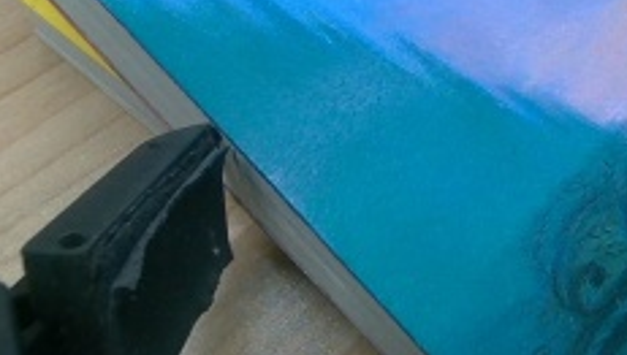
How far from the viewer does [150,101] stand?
0.346 ft

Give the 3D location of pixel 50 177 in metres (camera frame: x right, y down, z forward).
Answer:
(-0.054, 0.000, 0.132)

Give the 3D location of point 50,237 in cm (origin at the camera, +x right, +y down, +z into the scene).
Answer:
(-2.7, 0.6, 6.7)

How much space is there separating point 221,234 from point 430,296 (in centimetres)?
3.3

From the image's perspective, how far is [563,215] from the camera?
8.3 centimetres

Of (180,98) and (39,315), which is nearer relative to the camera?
(39,315)

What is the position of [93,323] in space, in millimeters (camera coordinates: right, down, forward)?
(-22, 15, 66)

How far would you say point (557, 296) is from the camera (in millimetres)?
79

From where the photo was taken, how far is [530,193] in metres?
0.084

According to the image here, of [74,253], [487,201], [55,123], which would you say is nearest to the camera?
[74,253]

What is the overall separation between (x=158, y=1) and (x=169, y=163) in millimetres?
29

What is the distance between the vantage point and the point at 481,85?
0.297 ft

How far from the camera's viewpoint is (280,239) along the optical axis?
0.101 m

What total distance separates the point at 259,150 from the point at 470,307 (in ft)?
0.119

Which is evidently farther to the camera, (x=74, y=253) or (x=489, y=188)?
(x=489, y=188)

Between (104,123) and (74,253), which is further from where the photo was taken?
(104,123)

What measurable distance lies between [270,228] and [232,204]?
0.028 metres

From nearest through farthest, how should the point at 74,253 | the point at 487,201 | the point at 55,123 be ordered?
the point at 74,253 < the point at 487,201 < the point at 55,123

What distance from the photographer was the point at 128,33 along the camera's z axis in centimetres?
9.5

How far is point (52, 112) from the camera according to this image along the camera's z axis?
13.7 centimetres

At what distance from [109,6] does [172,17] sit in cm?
1.1

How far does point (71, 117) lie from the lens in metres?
0.137
